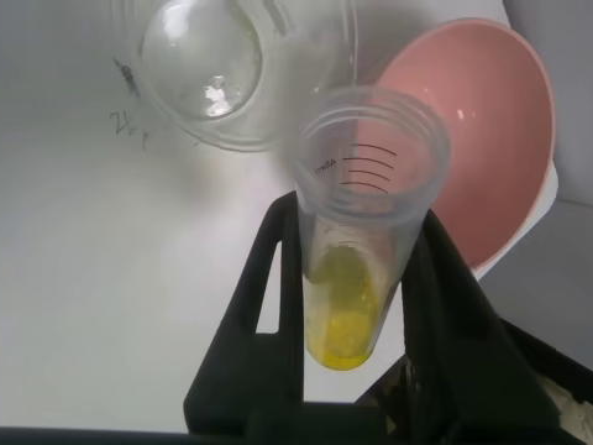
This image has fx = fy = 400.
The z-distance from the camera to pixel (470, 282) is 0.087 meters.
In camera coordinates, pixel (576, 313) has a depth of 0.525 meters.
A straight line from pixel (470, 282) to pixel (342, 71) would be 0.204 meters long.
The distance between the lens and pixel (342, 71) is 0.258 meters.
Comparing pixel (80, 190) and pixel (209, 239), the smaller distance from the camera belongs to pixel (80, 190).
